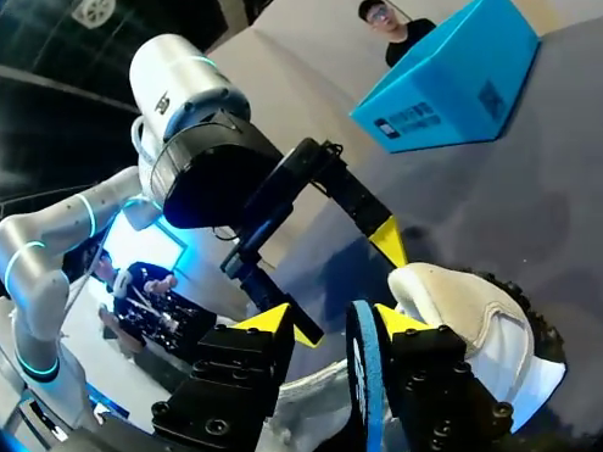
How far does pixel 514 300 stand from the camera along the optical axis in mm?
87

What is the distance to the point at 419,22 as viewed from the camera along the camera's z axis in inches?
42.38

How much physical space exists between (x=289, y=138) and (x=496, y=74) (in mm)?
1403

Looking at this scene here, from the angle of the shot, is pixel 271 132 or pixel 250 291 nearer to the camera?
pixel 250 291

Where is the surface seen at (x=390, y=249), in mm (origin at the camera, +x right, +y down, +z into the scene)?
(54, 15, 151)

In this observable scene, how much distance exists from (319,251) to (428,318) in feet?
1.701

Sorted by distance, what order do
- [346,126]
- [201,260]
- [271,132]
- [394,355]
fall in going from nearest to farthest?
[394,355] → [271,132] → [346,126] → [201,260]

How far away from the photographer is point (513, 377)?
6.8cm

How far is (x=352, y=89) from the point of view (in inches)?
64.16

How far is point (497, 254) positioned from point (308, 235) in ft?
2.060

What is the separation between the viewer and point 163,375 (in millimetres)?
2160

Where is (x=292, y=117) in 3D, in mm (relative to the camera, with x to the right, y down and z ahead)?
(-68, -696, 1553)

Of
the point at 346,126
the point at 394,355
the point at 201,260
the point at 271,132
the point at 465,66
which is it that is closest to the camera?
the point at 394,355

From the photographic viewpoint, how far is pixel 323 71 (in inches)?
62.87

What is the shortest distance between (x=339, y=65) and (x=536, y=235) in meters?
1.826

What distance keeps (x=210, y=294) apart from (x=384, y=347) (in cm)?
201.4

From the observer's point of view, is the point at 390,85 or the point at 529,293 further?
the point at 390,85

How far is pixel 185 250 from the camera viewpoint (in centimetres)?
185.2

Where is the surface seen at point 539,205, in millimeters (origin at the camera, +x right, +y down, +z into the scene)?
(208, -15, 153)

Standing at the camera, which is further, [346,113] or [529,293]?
[346,113]

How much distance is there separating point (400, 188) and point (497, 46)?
308 millimetres

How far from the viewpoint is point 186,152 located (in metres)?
0.124

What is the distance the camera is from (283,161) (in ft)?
0.553
